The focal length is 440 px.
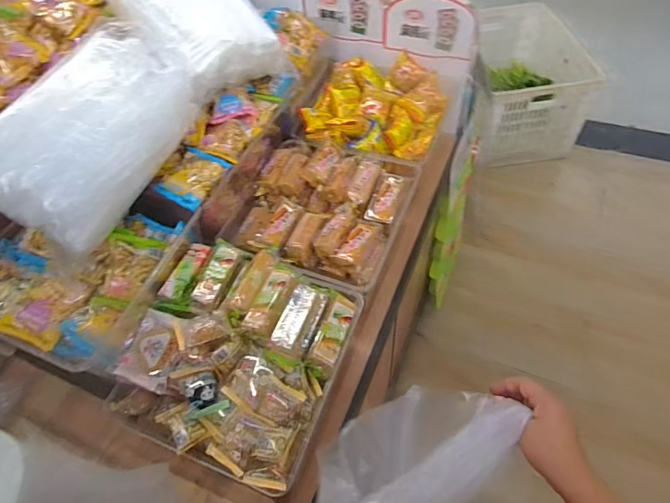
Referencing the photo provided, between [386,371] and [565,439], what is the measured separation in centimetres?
65.9

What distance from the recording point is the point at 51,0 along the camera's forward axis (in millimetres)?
820

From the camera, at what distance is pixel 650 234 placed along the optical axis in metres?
2.09

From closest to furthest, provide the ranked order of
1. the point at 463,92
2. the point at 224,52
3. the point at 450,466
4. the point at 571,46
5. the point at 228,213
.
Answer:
the point at 450,466
the point at 224,52
the point at 228,213
the point at 463,92
the point at 571,46

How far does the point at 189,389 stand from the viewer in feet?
1.89

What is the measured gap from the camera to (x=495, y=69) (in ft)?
8.49

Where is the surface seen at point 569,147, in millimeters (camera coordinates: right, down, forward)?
(1143, -510, 2120)

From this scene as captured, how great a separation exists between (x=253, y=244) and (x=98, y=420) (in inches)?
14.11

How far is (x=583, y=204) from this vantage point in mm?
2160

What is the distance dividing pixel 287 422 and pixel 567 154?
2081 millimetres

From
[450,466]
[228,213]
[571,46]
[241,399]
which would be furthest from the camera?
[571,46]

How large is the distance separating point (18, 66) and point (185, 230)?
0.43 meters

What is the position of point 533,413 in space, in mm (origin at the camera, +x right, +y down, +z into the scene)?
(208, 170, 460)

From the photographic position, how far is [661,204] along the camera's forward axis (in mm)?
2077

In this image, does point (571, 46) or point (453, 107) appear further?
point (571, 46)

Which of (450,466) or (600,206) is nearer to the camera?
(450,466)

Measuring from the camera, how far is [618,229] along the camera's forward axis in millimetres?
2131

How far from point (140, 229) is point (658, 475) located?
1635mm

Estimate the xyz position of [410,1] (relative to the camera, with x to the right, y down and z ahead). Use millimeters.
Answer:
(166, -553, 954)

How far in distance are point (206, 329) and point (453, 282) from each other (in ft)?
3.91

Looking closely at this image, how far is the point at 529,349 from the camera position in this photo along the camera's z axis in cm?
150.2

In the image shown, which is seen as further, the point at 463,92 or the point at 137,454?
the point at 463,92

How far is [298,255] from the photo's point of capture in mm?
751
